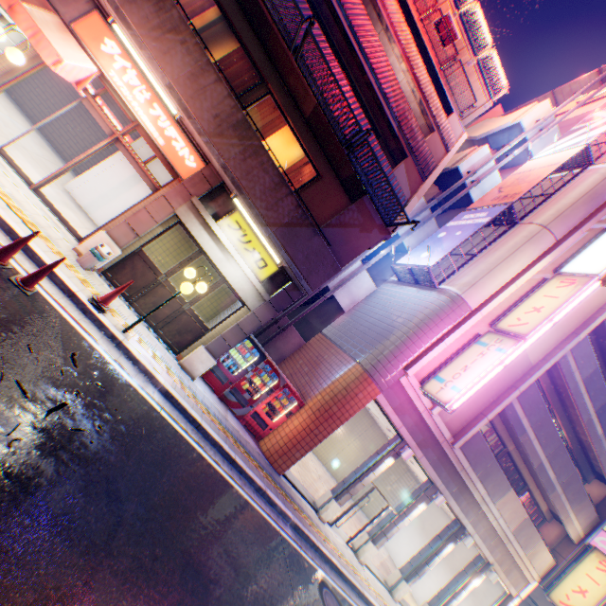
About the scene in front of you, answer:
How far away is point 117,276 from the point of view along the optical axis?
8.26m

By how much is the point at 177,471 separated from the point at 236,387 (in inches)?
171

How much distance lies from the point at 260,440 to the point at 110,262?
7.39 m

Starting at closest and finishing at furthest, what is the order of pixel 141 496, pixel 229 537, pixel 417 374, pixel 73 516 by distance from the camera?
pixel 73 516, pixel 141 496, pixel 229 537, pixel 417 374

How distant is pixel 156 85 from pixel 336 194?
17.9ft

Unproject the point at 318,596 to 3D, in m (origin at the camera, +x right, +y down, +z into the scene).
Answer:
(0.39, 7.25, 7.50)

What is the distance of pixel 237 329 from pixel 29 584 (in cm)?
667

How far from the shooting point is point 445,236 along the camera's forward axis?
13641 millimetres

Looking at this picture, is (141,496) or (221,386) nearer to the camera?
(141,496)

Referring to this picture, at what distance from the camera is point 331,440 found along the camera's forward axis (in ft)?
63.7

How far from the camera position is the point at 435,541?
13461 mm

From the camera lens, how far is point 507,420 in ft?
44.9

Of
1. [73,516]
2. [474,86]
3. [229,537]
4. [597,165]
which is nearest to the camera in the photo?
[73,516]

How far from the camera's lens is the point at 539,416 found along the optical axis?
12898 millimetres

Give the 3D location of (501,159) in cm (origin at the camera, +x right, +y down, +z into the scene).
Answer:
(1260, -911, 1925)

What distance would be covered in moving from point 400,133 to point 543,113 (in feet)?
39.7

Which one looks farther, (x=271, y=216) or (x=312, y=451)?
(x=312, y=451)

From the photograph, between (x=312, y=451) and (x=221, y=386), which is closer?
(x=221, y=386)

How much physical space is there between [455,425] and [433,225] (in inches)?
385

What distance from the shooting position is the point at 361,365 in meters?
11.0

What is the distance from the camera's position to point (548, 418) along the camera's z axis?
13.1m

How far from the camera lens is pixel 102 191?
10594 mm

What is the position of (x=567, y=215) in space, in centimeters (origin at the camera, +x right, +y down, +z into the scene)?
(1036, -343, 1186)
